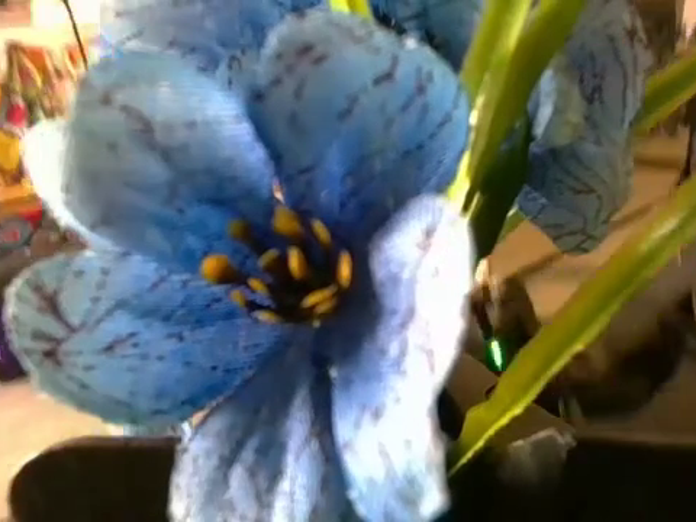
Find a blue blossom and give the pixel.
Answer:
[254, 276]

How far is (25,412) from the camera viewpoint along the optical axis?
7.229ft

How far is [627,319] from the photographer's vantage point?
334 millimetres

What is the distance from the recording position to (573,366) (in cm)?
31.9

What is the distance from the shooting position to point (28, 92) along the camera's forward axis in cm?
372.8

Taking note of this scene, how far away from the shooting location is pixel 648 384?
322 millimetres

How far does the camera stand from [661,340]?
1.080ft

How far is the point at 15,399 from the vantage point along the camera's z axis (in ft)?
7.617
